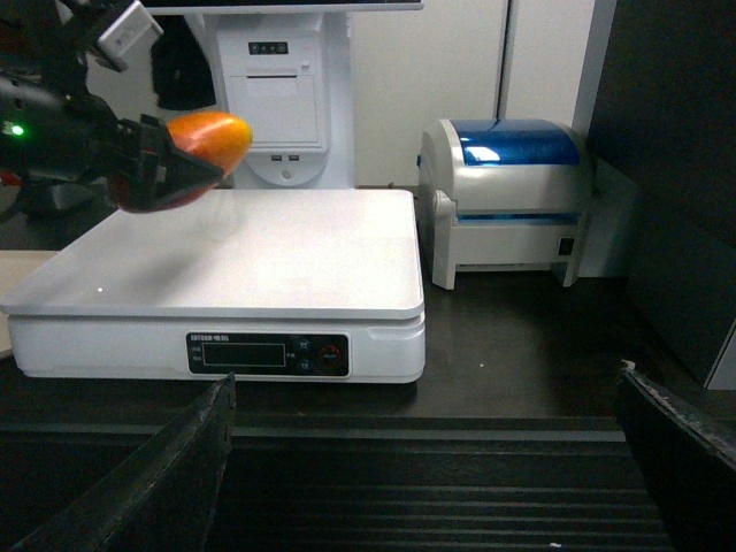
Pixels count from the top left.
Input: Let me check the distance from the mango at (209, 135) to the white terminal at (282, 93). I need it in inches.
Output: 10.2 in or so.
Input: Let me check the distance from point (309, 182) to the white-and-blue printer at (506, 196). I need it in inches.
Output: 12.0 in or so.
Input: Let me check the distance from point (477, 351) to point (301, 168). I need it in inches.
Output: 14.6 in or so.
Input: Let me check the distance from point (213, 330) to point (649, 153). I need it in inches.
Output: 15.3 in or so.
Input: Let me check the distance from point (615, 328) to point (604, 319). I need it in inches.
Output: 0.7 in or so.
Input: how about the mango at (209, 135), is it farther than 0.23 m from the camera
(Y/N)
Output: Y
